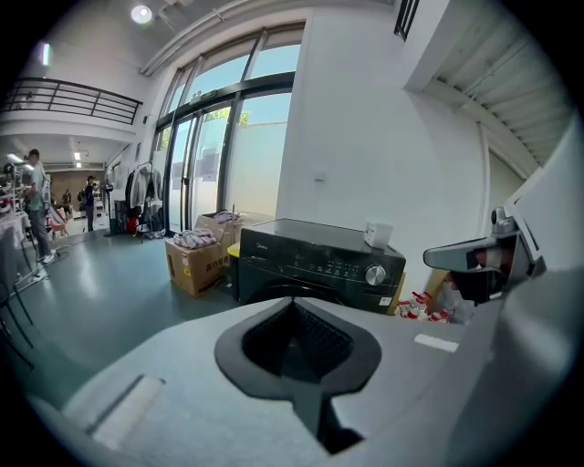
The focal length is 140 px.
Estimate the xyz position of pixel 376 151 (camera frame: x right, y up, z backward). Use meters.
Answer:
(0.749, 0.716, -1.013)

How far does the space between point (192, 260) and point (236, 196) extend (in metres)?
1.08

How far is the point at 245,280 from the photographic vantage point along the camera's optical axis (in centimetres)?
53.7

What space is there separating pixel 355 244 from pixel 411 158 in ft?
4.02

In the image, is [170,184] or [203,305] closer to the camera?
[203,305]

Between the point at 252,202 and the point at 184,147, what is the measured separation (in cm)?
187.2

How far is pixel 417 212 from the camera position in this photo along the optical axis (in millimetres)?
1006

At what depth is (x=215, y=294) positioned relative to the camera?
3.995 ft

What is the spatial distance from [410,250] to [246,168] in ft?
6.92

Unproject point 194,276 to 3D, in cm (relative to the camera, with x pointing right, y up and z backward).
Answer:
(-87.0, -40.1, -105.7)

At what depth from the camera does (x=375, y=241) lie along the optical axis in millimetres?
433

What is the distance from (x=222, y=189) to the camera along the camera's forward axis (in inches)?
71.58

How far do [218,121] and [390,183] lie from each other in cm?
252.1

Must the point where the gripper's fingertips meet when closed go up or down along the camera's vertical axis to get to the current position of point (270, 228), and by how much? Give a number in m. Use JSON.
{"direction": "up", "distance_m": 0.069}

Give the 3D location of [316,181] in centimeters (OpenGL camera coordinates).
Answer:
(21.9, 45.9, -120.5)

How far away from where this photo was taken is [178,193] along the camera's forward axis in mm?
2173

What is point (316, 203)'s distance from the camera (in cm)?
124.1

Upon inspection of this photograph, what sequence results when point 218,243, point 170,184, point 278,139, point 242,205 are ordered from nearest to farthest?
point 218,243 → point 278,139 → point 242,205 → point 170,184

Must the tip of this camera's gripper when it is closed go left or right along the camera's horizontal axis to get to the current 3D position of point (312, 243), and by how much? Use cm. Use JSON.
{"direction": "right", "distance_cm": 5.5}

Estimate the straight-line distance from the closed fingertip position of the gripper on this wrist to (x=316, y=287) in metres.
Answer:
0.36

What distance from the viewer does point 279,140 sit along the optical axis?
1.51 meters

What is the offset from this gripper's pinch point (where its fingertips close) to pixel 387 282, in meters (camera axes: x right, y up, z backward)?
(0.291, -0.105, -0.260)

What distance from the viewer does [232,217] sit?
1.43 meters

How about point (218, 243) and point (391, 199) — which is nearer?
point (391, 199)

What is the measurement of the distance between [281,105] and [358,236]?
192.1 cm

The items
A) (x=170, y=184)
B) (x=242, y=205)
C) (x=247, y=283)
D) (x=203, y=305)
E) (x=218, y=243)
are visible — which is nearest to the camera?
(x=247, y=283)
